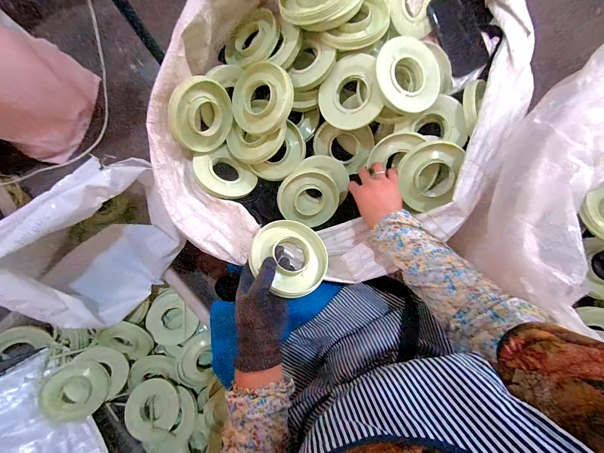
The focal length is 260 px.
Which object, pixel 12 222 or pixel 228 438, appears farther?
pixel 12 222

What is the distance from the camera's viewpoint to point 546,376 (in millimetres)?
221

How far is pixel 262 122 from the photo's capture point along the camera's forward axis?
0.51 meters

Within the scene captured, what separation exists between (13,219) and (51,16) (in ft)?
4.49

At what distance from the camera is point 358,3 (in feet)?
1.50

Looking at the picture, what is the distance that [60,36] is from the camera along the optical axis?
1225mm

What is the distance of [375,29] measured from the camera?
1.563 ft

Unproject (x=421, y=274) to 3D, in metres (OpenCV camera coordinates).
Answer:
(0.185, 0.073, 0.398)

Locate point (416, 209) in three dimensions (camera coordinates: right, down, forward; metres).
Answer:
(0.227, -0.034, 0.509)

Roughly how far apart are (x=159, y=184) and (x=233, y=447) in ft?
1.32

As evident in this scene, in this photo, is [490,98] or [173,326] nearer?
[490,98]

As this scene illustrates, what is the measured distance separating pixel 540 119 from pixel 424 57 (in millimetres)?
213

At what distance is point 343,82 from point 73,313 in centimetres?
70.8

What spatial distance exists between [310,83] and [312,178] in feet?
0.62

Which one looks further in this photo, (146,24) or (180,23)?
(146,24)

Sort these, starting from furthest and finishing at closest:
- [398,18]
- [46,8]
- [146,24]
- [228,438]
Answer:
[46,8] → [146,24] → [398,18] → [228,438]

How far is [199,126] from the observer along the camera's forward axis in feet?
1.69

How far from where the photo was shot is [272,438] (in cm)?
32.1

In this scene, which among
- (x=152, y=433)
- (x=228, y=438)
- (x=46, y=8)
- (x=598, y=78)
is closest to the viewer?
(x=228, y=438)

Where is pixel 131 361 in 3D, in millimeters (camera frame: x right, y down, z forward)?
(-445, 354, 675)

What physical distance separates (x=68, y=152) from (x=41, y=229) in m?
0.76

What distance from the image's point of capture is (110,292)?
648 millimetres

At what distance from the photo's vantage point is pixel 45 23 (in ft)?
3.83
